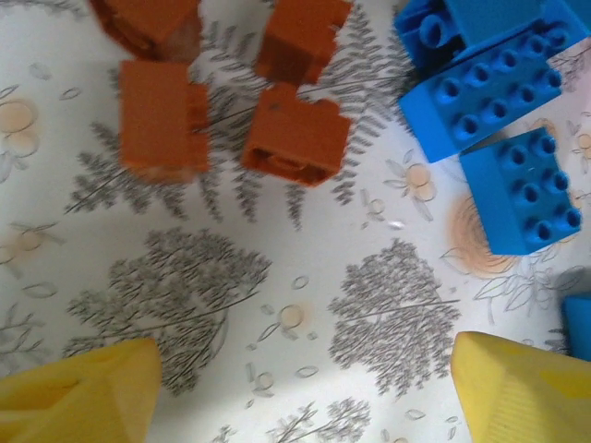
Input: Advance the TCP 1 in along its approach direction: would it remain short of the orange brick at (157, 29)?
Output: yes
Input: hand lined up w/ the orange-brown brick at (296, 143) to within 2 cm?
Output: no
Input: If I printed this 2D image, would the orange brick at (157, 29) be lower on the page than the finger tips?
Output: No.
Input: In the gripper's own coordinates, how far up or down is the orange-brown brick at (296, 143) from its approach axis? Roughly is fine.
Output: Move 0.04 m up.
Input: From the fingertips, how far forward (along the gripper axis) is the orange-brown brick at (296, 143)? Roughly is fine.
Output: About 0.04 m.
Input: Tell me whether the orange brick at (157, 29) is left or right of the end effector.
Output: Going by the photo, left.
